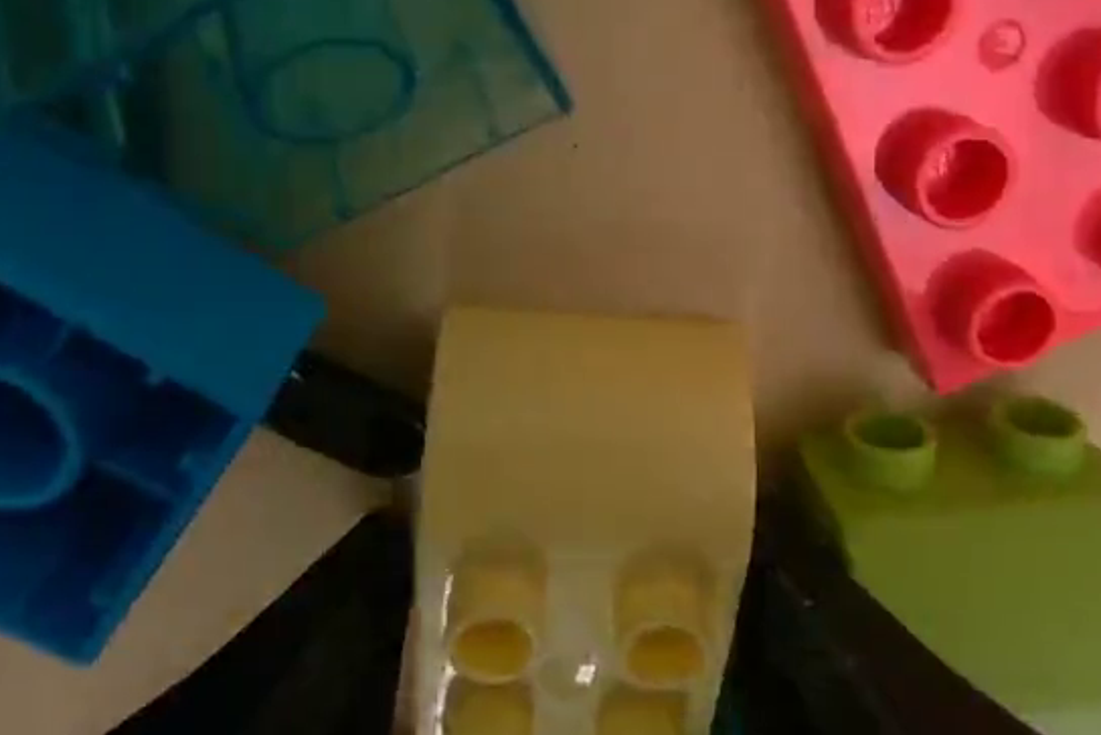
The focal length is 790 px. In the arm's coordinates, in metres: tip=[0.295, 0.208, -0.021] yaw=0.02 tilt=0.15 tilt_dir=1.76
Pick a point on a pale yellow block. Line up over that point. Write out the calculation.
Pale yellow block: at (587, 480)
Going straight down, the gripper lands at: (571, 547)
Error right in the image ≈ 0.001 m
Error up in the image ≈ 0.022 m
Image right, in the arm's axes = (cos(yaw), sin(yaw)) = (cos(0.02), sin(0.02)) = (1.000, 0.020)
Image up, in the arm's axes = (-sin(yaw), cos(yaw)) = (-0.020, 1.000)
Move = error right * image right + error up * image up = 0.001 * (1.000, 0.020) + 0.022 * (-0.020, 1.000) = (0.001, 0.022) m
New position = tip + move = (0.295, 0.208) + (0.001, 0.022) = (0.296, 0.230) m
Length of the move = sqrt(0.001^2 + 0.022^2) = 0.022 m
Lined up before moving (within 0.02 m)? 0.022 >= 0.02, so no
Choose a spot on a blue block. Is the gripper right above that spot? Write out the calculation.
Blue block: at (98, 353)
Going straight down, the gripper lands at: (571, 547)
Error right in the image ≈ -0.038 m
Error up in the image ≈ 0.035 m
Image right, in the arm's axes = (cos(yaw), sin(yaw)) = (cos(0.02), sin(0.02)) = (1.000, 0.020)
Image up, in the arm's axes = (-sin(yaw), cos(yaw)) = (-0.020, 1.000)
Move = error right * image right + error up * image up = -0.038 * (1.000, 0.020) + 0.035 * (-0.020, 1.000) = (-0.039, 0.034) m
New position = tip + move = (0.295, 0.208) + (-0.039, 0.034) = (0.256, 0.242) m
Length of the move = sqrt((-0.039)^2 + 0.034^2) = 0.052 m
Lined up (within 0.02 m)? 0.052 >= 0.02, so no
